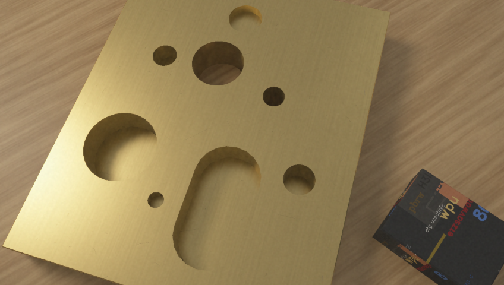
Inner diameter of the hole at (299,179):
1.7 cm
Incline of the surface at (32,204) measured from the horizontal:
0 deg
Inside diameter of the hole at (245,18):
2.1 cm
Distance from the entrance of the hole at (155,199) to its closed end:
0.7 cm
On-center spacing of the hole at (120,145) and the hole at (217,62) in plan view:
7.5 cm
